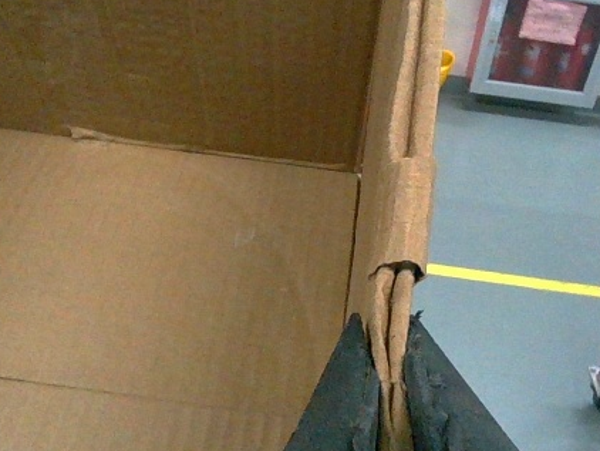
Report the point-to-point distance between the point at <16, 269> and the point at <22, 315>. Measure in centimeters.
About 2.8 cm

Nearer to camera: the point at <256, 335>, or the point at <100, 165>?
The point at <256, 335>

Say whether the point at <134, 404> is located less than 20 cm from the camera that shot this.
No

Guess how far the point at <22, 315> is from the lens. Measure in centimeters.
About 28.9 cm

